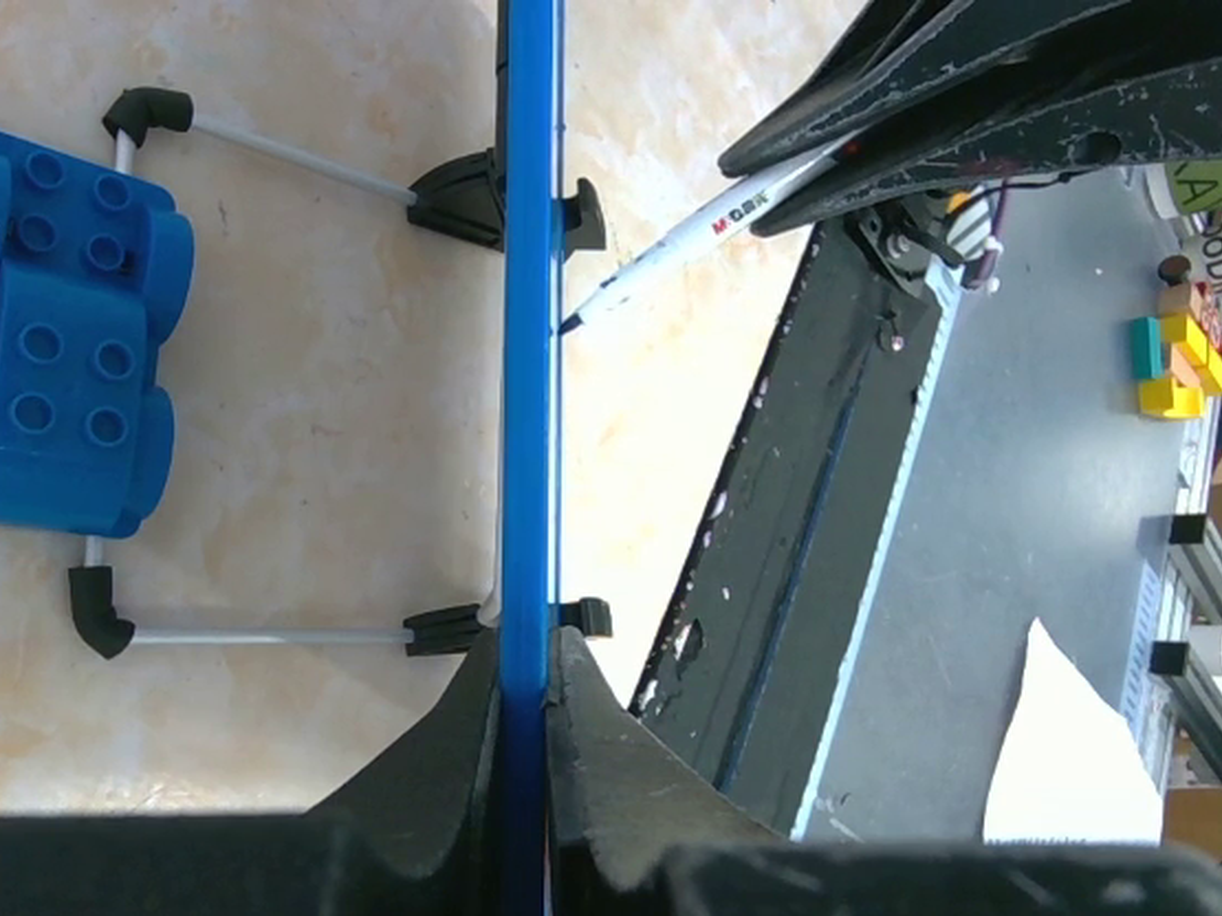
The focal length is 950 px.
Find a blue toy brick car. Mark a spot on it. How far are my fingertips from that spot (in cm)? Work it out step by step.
Where the fingertips would meet: at (528, 652), depth: about 14.9 cm
Blue toy brick car: at (62, 241), depth: about 23.1 cm
Ahead = object depth - fingertip depth = 23.1 - 14.9 = 8.2 cm
Right of the fingertips: about -11.4 cm
Down from the fingertips: about -8.9 cm
Total distance = sqrt(ahead^2 + right^2 + down^2) = sqrt(8.2^2 + (-11.4)^2 + (-8.9)^2) = 16.6 cm
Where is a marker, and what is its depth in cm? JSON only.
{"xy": [716, 221], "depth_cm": 23.3}
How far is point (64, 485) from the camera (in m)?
0.219
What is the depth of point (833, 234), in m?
0.499
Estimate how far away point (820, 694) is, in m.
0.465
